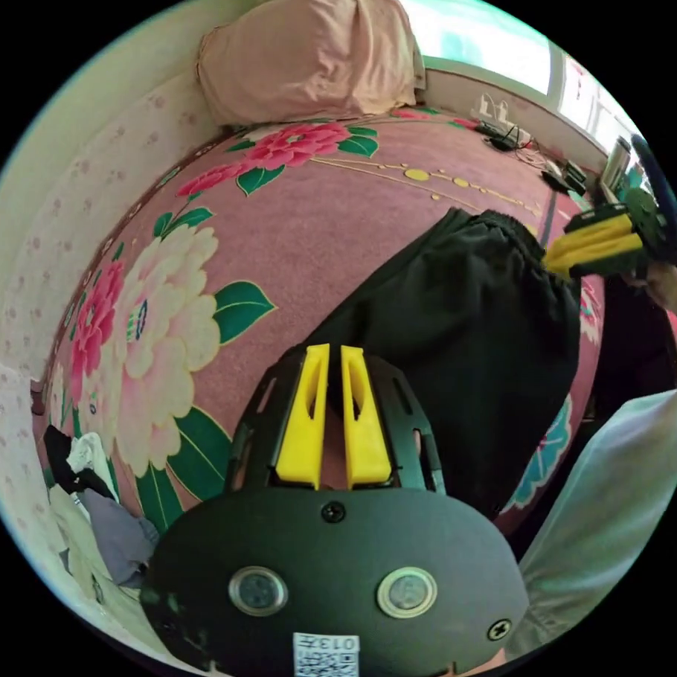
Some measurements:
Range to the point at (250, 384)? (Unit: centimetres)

Approx. 21.1 centimetres

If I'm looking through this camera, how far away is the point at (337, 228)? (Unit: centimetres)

Approx. 27.6 centimetres

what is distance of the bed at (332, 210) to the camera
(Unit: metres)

Approx. 0.295 metres

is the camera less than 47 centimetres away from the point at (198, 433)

Yep

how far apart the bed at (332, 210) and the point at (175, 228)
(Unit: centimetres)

Approx. 42.0 centimetres

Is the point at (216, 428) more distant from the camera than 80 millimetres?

Yep

